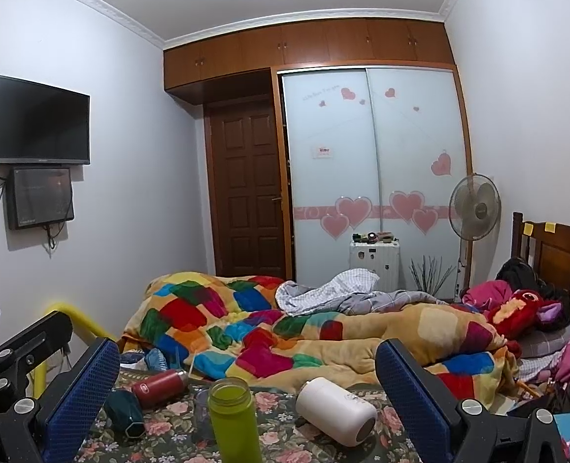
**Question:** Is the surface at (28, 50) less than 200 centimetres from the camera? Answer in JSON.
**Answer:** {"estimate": true}

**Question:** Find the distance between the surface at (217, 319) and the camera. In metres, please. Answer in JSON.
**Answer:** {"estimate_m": 1.116}

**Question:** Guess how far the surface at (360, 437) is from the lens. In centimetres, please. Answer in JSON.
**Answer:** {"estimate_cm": 40.5}

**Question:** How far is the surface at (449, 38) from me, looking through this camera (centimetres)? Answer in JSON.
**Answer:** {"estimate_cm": 199.6}

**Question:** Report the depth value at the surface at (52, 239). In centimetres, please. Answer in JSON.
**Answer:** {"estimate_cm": 127.5}

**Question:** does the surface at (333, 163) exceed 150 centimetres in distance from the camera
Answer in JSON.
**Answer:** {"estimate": true}

